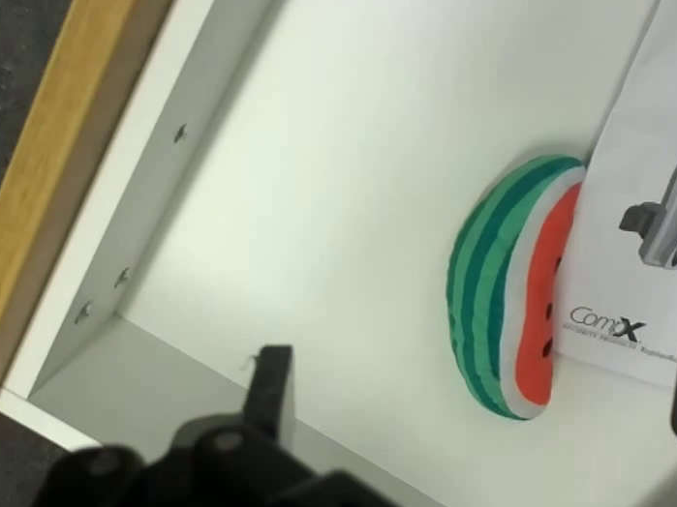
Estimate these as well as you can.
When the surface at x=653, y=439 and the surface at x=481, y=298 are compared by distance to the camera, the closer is the surface at x=481, y=298.
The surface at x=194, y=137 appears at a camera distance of 34.2 cm.
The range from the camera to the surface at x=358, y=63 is 33.3 cm.
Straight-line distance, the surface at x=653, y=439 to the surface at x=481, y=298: 15.6 cm.
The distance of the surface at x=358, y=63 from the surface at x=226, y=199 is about 9.8 cm.
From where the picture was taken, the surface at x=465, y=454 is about 40.9 cm away.
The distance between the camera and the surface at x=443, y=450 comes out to 41.1 cm.
